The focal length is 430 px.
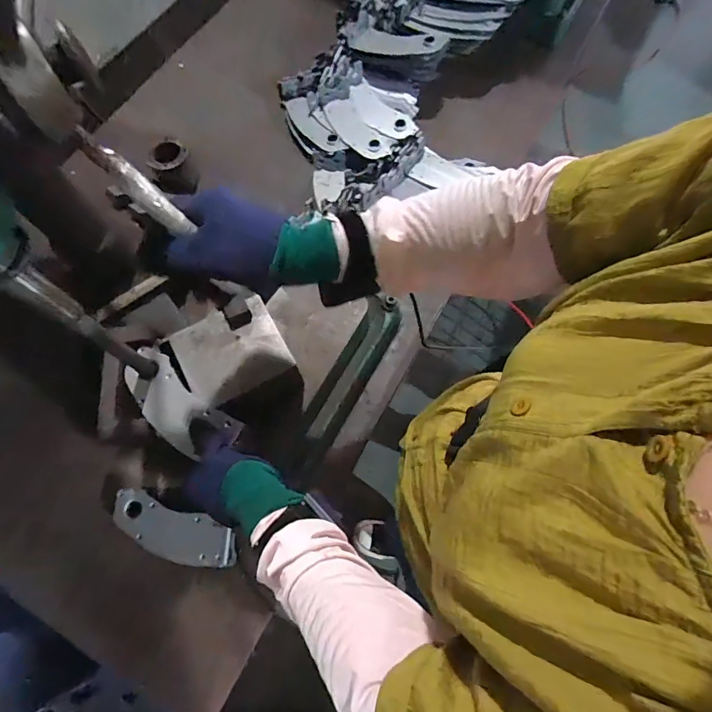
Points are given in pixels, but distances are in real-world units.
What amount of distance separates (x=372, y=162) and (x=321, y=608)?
720mm

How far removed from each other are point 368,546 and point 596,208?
113.1 cm

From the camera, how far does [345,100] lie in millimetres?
823

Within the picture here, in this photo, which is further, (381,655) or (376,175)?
(376,175)

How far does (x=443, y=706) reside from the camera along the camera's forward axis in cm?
24.9

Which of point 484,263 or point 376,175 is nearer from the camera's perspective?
point 484,263

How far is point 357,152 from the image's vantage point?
79.5 cm

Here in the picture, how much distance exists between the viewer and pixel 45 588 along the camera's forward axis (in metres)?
0.576

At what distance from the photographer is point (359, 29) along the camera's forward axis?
33.13 inches

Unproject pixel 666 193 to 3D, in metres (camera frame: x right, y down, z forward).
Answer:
(0.187, -0.098, 0.257)

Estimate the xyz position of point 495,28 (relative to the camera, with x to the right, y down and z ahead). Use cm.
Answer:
(26.9, -63.3, 82.3)

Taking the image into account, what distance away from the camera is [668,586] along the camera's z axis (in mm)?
170

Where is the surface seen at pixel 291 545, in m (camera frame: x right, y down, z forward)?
(-0.057, 0.168, 0.378)

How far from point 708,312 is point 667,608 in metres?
0.131

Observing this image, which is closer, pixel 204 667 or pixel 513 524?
pixel 513 524

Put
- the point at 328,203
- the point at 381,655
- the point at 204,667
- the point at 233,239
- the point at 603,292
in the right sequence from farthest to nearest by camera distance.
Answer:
the point at 328,203 > the point at 204,667 > the point at 233,239 > the point at 381,655 > the point at 603,292

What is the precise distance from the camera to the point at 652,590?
0.565ft

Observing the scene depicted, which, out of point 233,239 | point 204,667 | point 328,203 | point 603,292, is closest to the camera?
point 603,292

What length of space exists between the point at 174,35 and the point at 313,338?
1270mm

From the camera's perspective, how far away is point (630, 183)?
0.276 m

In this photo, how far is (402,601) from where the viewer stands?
363mm

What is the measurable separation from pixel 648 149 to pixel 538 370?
15.9 centimetres

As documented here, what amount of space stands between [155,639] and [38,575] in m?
0.183
